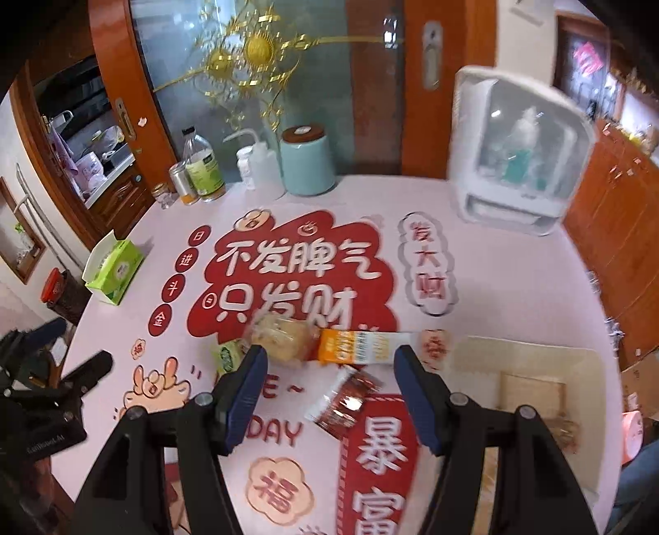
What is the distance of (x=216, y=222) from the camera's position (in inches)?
19.71

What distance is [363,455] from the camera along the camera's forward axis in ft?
0.77

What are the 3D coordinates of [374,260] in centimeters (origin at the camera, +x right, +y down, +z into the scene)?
(7.0, -3.7, 39.6)

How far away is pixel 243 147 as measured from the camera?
0.54 metres

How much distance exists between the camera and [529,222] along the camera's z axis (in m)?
0.38

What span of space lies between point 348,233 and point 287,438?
0.34 m

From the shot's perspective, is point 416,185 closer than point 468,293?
No

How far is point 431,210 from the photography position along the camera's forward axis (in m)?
0.46

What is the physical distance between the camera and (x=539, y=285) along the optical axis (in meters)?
0.33

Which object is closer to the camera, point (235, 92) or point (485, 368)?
point (485, 368)

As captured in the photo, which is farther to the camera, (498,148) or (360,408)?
(498,148)

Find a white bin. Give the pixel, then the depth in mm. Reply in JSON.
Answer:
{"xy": [474, 371], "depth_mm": 266}

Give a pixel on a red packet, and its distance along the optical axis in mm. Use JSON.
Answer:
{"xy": [346, 399], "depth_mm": 262}

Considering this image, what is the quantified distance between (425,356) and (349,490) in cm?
19.2

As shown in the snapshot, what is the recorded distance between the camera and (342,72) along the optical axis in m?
0.39

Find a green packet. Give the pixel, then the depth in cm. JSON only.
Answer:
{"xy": [227, 356], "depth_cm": 30.3}

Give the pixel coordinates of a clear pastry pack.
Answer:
(282,342)

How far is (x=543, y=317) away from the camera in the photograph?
299 mm

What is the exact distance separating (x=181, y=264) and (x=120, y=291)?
0.16m

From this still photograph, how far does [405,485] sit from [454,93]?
63.3 centimetres

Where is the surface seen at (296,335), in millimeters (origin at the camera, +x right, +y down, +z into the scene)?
(-41, 63, 300)
